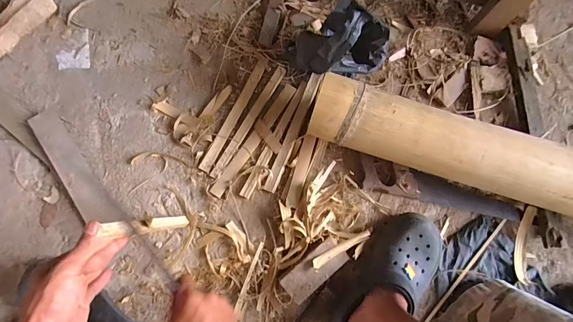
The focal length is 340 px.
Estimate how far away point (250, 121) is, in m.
0.698
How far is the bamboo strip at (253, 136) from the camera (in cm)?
69.4
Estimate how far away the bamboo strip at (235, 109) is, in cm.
70.8
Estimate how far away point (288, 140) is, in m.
0.687
